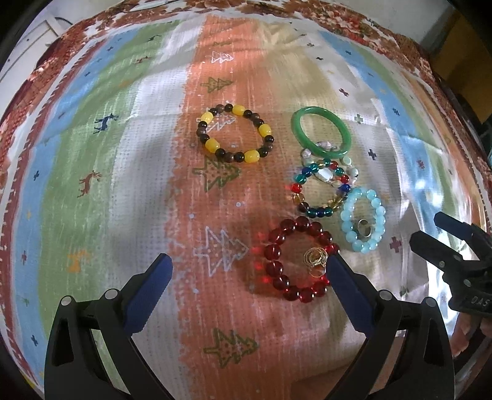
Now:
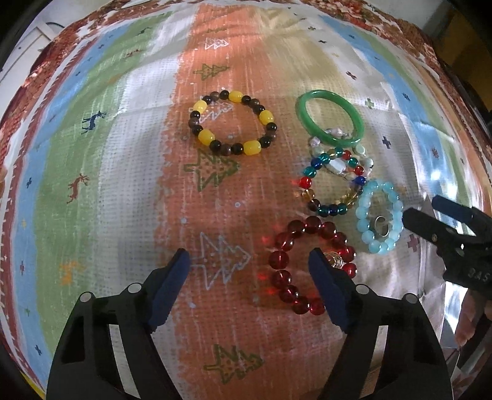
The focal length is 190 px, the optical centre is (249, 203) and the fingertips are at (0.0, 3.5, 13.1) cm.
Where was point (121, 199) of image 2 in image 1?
[134, 196]
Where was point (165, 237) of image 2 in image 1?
[175, 230]
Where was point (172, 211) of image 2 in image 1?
[181, 208]
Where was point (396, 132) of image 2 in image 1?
[383, 145]
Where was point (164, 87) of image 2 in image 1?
[174, 96]
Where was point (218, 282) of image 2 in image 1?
[219, 270]
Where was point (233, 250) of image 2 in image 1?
[234, 242]
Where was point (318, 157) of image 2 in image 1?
[308, 166]
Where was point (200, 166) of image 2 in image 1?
[207, 170]
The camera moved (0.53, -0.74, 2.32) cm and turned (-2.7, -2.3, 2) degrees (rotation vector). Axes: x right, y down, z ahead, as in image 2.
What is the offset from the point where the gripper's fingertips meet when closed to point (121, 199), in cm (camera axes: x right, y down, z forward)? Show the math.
In image 1: (134, 196)
Lens distortion: too large to triangulate
Depth ≈ 12.7 cm
Right of the camera ≈ -10.2 cm
Down from the camera ≈ -0.3 cm
From the fingertips = (right, down, depth) - fingertips = (-10.2, -0.3, 12.7) - (0.0, 3.5, 13.1) = (-10.2, -3.8, -0.4) cm
Between the fingers? no
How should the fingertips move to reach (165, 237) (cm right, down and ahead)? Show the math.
In image 1: (175, 230)
Lens distortion: too large to triangulate
Depth ≈ 12.3 cm
Right of the camera ≈ -5.9 cm
Down from the camera ≈ 2.4 cm
From the fingertips = (right, down, depth) - fingertips = (-5.9, 2.4, 12.3) - (0.0, 3.5, 13.1) = (-5.9, -1.1, -0.8) cm
Between the fingers? no
